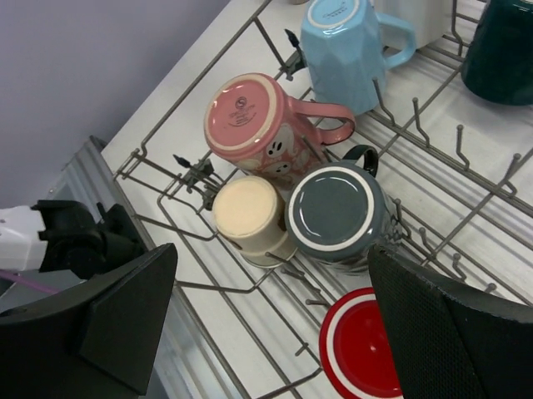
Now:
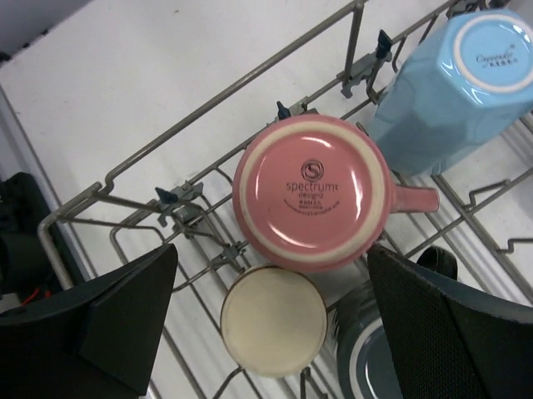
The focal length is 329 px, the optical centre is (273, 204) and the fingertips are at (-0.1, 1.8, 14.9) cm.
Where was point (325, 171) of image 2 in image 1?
[247, 100]
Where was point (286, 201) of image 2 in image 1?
[229, 123]
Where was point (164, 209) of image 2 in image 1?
[188, 180]
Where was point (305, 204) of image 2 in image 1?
[239, 121]
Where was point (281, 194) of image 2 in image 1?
[226, 121]
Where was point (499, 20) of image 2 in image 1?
out of view
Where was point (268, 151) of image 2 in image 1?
[217, 102]
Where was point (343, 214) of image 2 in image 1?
[259, 117]
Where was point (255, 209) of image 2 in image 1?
[213, 132]
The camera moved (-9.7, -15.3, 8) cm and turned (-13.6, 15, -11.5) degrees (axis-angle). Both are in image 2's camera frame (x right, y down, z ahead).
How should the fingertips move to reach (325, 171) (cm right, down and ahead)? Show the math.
Same point in image 1: (247, 100)
Lens distortion: small
With the camera's turn undone = (247, 100) rotated by (13.6, -15, 11.5) degrees = (182, -17)
Disparity in y = -17 − 171 = -188 px
Pixels from centre = -17 − 204 = -221 px
Depth = (focal length × move down − pixels from centre × move ahead) / disparity = (329 × (-15.3) − (-221) × 8) / (-188) = (-5033.7 − (-1768)) / (-188) = -3265.7 / (-188) = 17.4 cm
Right of the camera = (x − centre x) × depth / focal length = (325 − 273) × 17.4 / 329 = 2.8 cm
Down from the camera = (y − centre y) × depth / focal length = (171 − 204) × 17.4 / 329 = -1.7 cm
Offset = (right, down, depth) − fingertips = (2.8, -1.7, 17.4) − (-0.1, 1.8, 14.9) = (2.9, -3.5, 2.5) cm
Would closing now pinch that exact spot? no
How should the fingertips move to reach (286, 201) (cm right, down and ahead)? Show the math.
Same point in image 1: (229, 123)
Lens distortion: small
With the camera's turn undone = (229, 123) rotated by (13.6, -15, 11.5) degrees = (156, 6)
Disparity in y = 6 − 201 = -195 px
Pixels from centre = 6 − 204 = -198 px
Depth = (focal length × move down − pixels from centre × move ahead) / disparity = (329 × (-15.3) − (-198) × 8) / (-195) = (-5033.7 − (-1584)) / (-195) = -3449.7 / (-195) = 17.7 cm
Right of the camera = (x − centre x) × depth / focal length = (286 − 273) × 17.7 / 329 = 0.7 cm
Down from the camera = (y − centre y) × depth / focal length = (201 − 204) × 17.7 / 329 = -0.2 cm
Offset = (right, down, depth) − fingertips = (0.7, -0.2, 17.7) − (-0.1, 1.8, 14.9) = (0.8, -2.0, 2.8) cm
Would closing now pinch that exact spot? no
